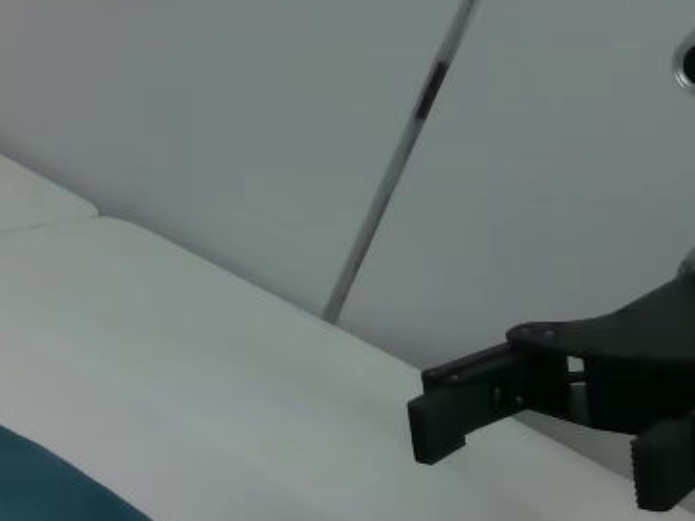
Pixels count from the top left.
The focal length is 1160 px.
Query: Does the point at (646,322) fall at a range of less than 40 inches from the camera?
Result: Yes
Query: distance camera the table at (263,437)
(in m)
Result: Around 0.597 metres.
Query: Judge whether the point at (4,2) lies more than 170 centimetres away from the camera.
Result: No
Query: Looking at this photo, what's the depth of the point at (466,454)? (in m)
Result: Maybe 0.697 metres.
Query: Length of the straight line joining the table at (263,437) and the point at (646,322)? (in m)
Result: Roughly 0.243 metres in a straight line.
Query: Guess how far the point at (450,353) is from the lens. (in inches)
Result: That's 32.5 inches.
